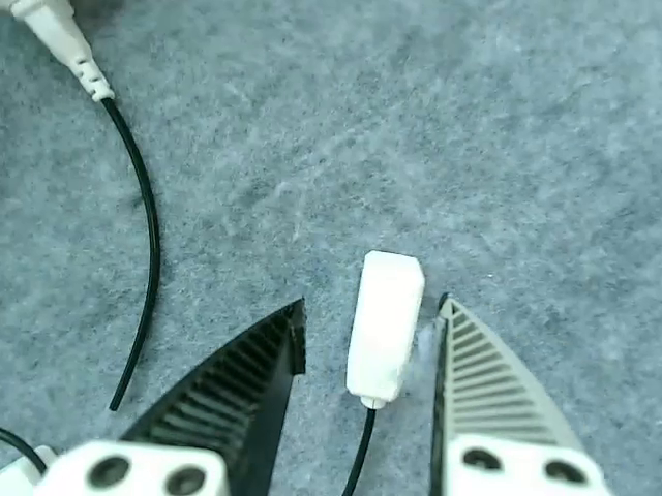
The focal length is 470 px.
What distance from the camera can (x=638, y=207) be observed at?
17.4 centimetres

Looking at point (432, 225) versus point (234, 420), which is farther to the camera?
point (432, 225)

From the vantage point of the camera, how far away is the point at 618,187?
17.3 centimetres

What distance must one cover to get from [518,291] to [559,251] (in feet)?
0.069

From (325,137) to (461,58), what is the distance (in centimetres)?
5.8

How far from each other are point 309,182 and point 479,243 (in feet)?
0.228

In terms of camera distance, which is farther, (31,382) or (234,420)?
(31,382)

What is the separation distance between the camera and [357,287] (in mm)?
185

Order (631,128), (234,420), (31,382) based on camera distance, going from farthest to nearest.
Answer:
(31,382), (631,128), (234,420)

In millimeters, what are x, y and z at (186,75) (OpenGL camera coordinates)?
(-55, 66, -179)

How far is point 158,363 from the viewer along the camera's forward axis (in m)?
0.193

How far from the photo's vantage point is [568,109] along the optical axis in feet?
0.562

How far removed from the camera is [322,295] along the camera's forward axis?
187mm

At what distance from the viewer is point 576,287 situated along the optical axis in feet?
0.588

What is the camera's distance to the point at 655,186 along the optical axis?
173 millimetres

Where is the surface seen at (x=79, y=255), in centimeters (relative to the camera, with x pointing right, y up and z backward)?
(-10.1, -0.3, -18.9)

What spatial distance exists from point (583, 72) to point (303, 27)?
104 millimetres
